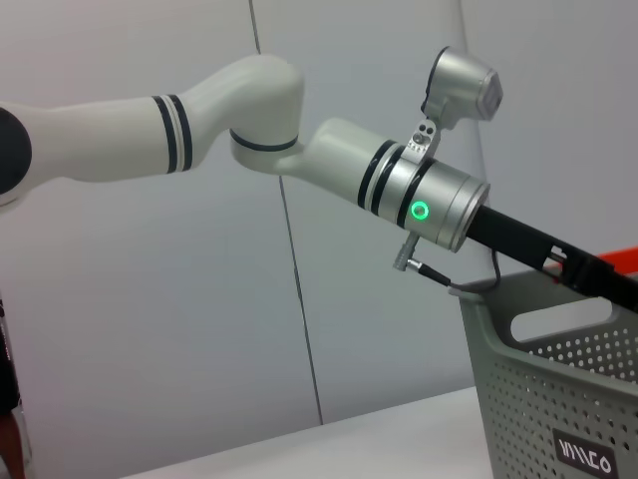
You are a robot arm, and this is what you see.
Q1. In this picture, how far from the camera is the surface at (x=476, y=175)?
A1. Around 90.8 cm.

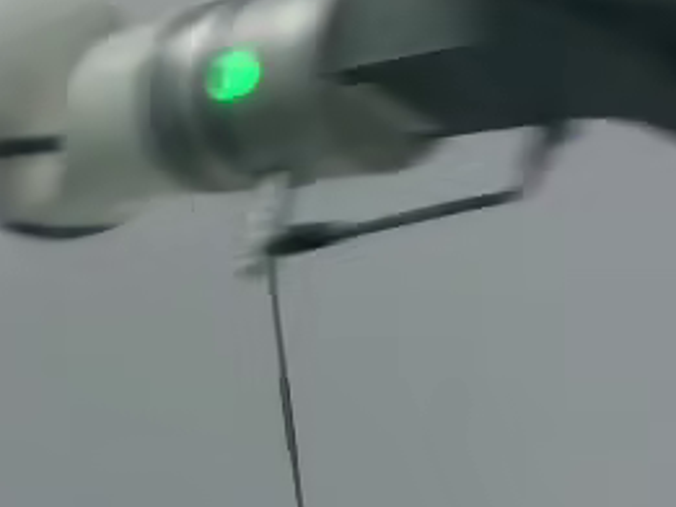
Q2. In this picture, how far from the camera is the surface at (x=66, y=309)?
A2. Around 86.6 cm.

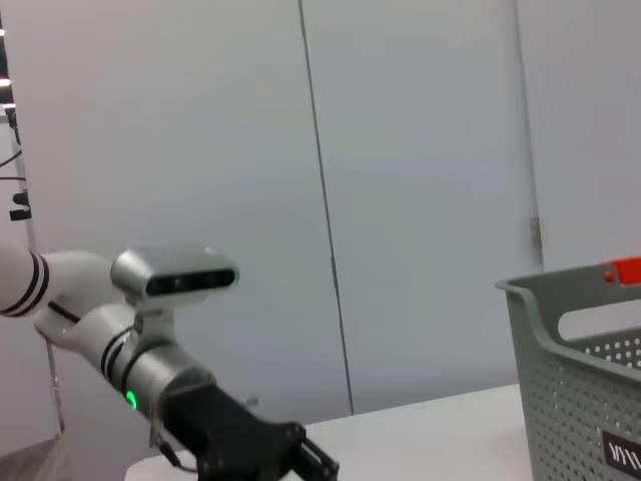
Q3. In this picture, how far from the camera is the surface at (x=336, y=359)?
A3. Around 89.3 cm.

